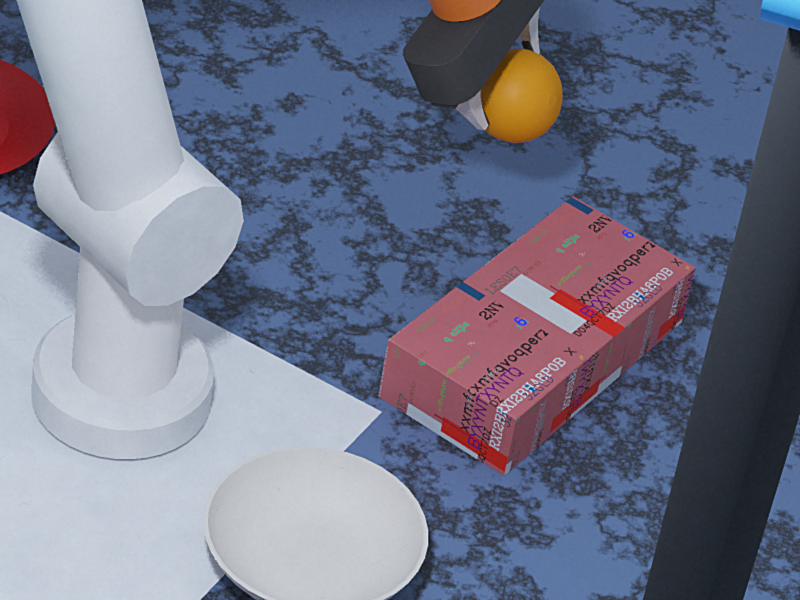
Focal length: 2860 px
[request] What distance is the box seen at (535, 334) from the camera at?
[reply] The camera is 1.97 m from the box seen at (535, 334).
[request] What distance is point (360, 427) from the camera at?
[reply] The camera is 1.96 m from point (360, 427).
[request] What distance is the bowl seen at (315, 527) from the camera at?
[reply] The camera is 1.88 m from the bowl seen at (315, 527).
